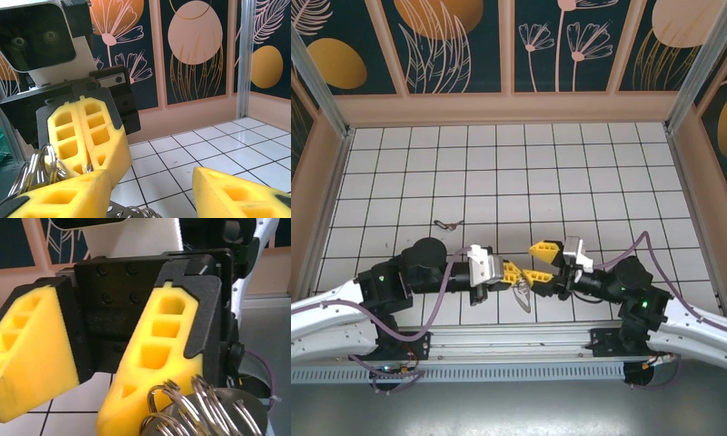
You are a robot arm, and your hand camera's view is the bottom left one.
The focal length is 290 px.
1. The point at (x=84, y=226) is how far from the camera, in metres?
About 0.144m from the camera.
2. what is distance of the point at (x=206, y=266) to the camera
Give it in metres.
Maybe 0.123m.
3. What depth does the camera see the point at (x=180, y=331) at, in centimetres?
The camera is 10.0cm from the point at (x=180, y=331).
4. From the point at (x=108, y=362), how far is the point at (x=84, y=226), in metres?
Roughly 0.076m in a straight line.
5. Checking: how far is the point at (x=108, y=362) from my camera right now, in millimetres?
Around 171mm.
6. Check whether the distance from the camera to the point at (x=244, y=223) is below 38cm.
yes
